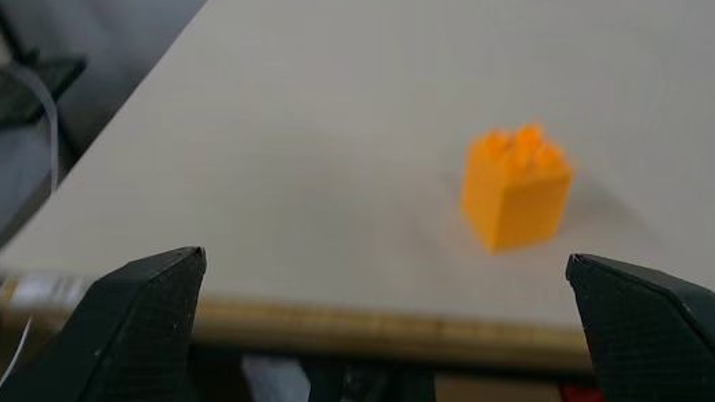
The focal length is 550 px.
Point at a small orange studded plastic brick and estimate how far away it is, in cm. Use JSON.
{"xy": [519, 177], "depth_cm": 20.9}
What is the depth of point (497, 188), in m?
0.214
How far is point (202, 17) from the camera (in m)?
0.450
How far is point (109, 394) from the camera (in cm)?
6.3
